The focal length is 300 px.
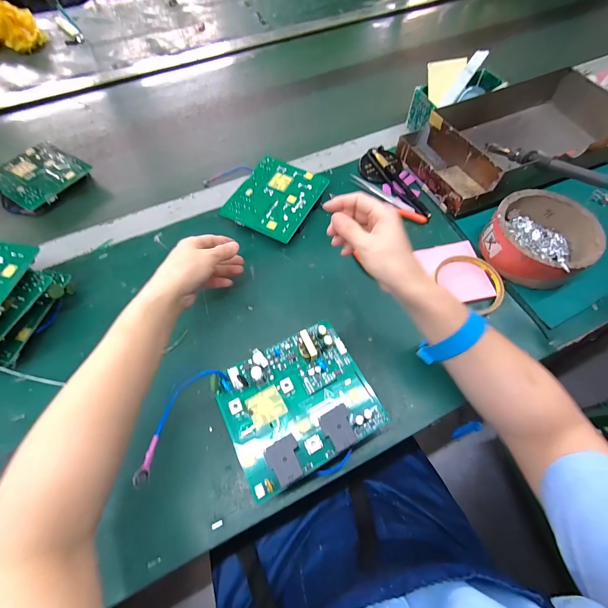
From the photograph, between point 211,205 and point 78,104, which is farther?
point 78,104

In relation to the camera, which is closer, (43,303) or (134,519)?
(134,519)

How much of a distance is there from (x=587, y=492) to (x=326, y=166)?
488 mm

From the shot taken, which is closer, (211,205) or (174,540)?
(174,540)

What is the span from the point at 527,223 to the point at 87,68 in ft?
3.107

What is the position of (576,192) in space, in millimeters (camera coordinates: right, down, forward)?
(431, -177, 454)

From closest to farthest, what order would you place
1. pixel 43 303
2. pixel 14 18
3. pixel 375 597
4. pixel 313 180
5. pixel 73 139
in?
pixel 375 597, pixel 43 303, pixel 313 180, pixel 73 139, pixel 14 18

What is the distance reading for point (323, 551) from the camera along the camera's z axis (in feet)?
1.268

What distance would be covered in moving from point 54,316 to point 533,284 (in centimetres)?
59.6

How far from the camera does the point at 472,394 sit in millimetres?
293

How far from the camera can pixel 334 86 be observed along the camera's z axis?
1.903 feet

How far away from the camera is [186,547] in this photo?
0.947 ft

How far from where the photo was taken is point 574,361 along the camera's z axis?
127.0 cm

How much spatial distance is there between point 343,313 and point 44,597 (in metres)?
0.320

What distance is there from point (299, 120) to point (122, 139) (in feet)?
1.087

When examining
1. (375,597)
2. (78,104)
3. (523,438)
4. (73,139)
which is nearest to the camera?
(375,597)

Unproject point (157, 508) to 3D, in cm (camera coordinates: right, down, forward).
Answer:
(-13.8, 19.3, 30.3)

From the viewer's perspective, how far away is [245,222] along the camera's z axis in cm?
42.6

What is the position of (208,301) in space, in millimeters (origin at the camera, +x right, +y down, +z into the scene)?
(-120, -5, 394)

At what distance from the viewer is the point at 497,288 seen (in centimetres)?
37.2

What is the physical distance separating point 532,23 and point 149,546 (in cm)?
109.3

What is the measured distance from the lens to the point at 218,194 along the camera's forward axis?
18.95 inches

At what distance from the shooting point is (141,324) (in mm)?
261
